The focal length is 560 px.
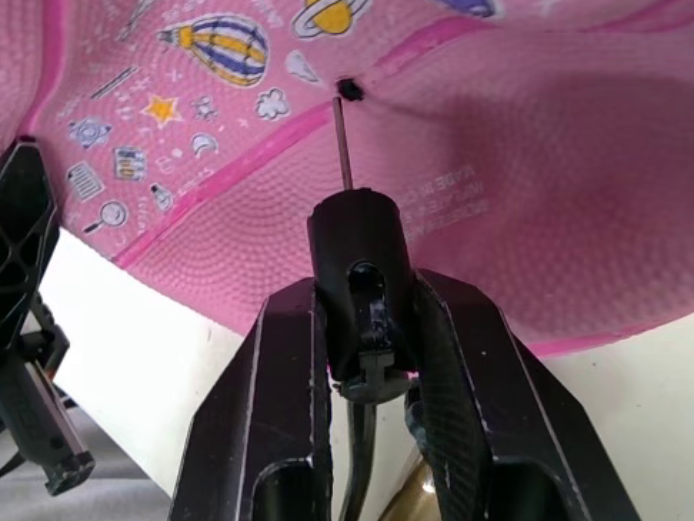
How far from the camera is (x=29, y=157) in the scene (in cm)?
12.1

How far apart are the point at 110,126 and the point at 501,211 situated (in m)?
0.094

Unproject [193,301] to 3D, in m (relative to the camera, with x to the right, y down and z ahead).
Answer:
(-0.043, 0.012, 0.155)

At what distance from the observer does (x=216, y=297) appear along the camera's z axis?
0.153 m

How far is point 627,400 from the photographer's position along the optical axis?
162 mm

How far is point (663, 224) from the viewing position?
0.313 ft

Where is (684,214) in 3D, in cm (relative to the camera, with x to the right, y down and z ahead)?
(5.4, -0.7, 9.2)

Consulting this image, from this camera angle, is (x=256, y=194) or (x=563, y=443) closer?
(x=563, y=443)

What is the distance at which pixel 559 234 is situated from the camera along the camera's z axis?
0.111 metres

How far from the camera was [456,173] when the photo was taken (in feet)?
0.411

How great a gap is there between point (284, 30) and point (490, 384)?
0.086 m

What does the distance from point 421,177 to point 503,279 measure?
0.030 meters

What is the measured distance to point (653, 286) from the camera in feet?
0.327

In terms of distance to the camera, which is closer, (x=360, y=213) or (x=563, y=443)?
(x=563, y=443)

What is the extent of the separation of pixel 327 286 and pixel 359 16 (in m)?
0.057

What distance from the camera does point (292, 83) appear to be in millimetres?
129
